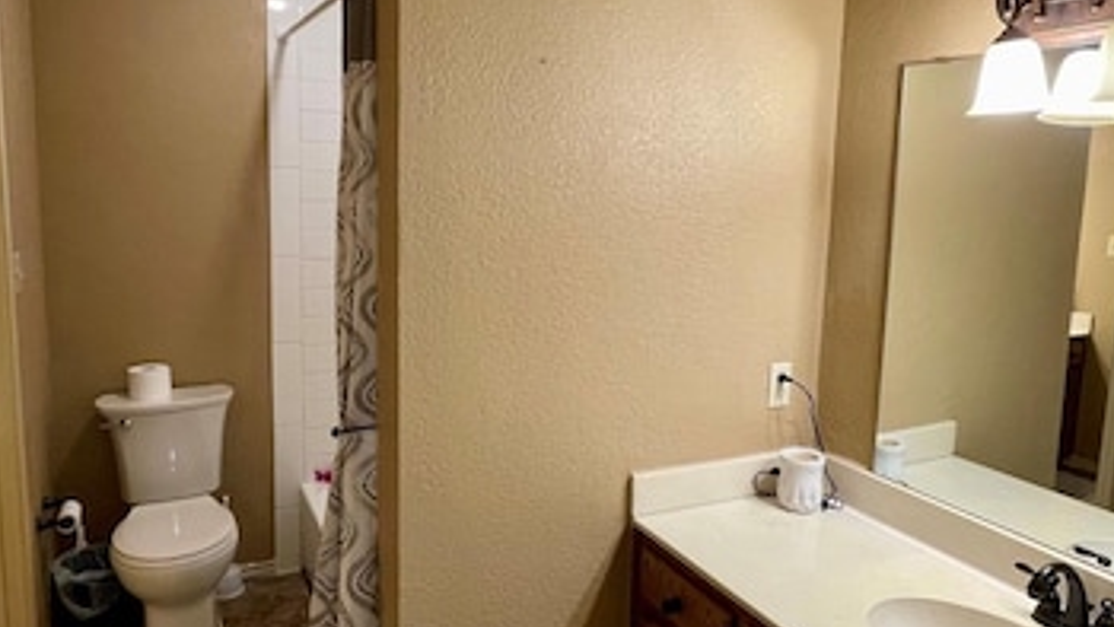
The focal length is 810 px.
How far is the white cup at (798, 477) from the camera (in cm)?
193.6
